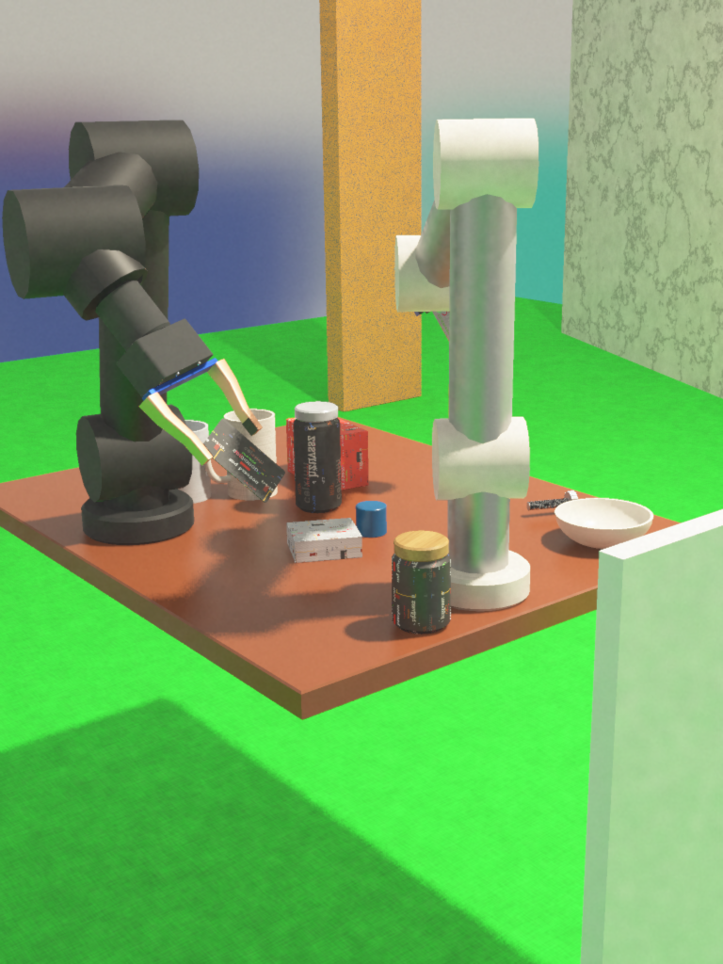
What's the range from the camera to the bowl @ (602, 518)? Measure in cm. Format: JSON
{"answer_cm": 155}

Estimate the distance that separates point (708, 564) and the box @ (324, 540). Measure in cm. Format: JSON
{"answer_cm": 68}

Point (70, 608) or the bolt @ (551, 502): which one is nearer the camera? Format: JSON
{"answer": "bolt @ (551, 502)"}

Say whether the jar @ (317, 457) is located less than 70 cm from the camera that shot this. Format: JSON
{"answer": false}

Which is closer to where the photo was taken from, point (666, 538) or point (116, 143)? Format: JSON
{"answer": "point (666, 538)"}

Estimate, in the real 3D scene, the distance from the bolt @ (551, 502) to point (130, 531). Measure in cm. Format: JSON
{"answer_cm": 54}

